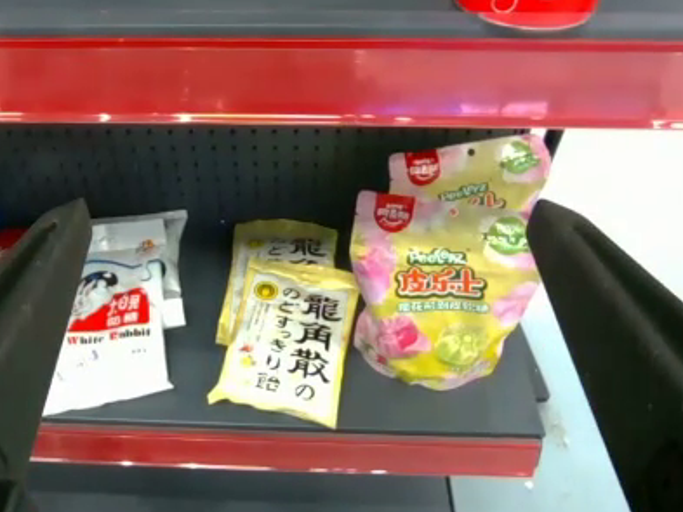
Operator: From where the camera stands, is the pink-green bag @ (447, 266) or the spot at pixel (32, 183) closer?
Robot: pink-green bag @ (447, 266)
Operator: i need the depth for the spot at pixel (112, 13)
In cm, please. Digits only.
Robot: 26.8
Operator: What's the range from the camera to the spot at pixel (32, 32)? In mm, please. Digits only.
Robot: 250
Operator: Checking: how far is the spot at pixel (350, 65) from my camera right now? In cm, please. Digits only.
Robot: 26.9
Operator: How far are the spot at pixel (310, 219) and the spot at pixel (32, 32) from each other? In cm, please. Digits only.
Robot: 53.5
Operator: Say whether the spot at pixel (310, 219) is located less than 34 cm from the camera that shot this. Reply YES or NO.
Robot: NO
